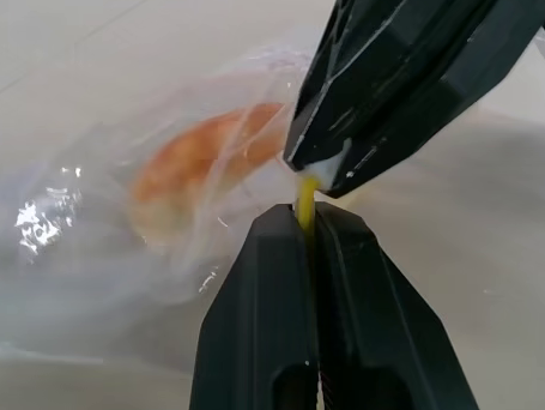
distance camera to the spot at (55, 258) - 0.173 m
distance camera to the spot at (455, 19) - 0.079 m
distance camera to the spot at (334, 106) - 0.078 m
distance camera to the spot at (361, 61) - 0.074 m
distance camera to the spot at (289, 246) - 0.076 m
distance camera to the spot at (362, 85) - 0.076 m
